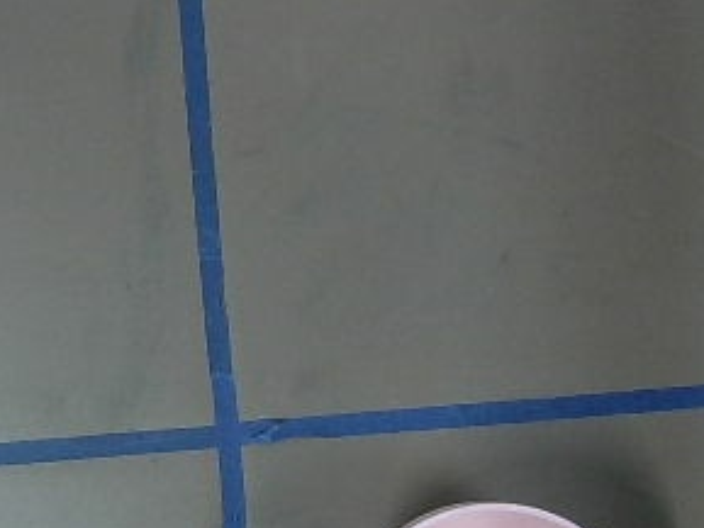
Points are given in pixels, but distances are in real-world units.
spatial distance point (442, 13) to point (690, 509):
23.7cm
point (442, 13) range from camera:
48.6cm
point (571, 424) depth:
49.4cm
point (118, 127) camera distance:
47.2cm
